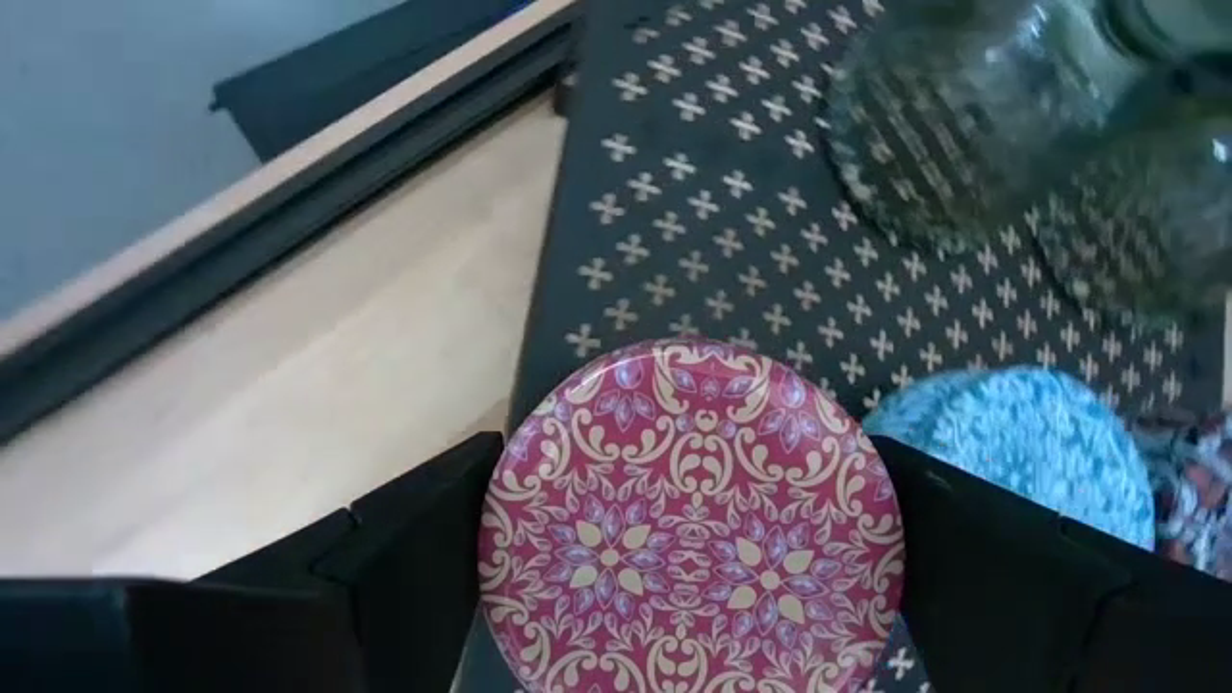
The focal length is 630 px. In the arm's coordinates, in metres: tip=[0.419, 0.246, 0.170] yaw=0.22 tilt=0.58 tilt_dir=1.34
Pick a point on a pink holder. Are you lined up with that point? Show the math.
Pink holder: at (692, 518)
Going straight down, the gripper lands at: (679, 461)
Gap right in the image ≈ -0.007 m, ignoring height (the point only appears right of the landing spot because of the viewpoint)
Gap up in the image ≈ -0.008 m
Image right, in the arm's axes = (cos(yaw), sin(yaw)) = (cos(0.22), sin(0.22)) = (0.976, 0.218)
Image up, in the arm's axes = (-sin(yaw), cos(yaw)) = (-0.218, 0.976)
Move = gap right · image right + gap up · image up = -0.007 · (0.976, 0.218) + (-0.008) · (-0.218, 0.976) = (-0.005, -0.009) m
New position = tip + move = (0.419, 0.246) + (-0.005, -0.009) = (0.414, 0.237) m
Length of the move = √((-0.005)² + (-0.009)²) = 0.010 m
Lined up (within 0.02 m)? 0.010 < 0.02, so yes
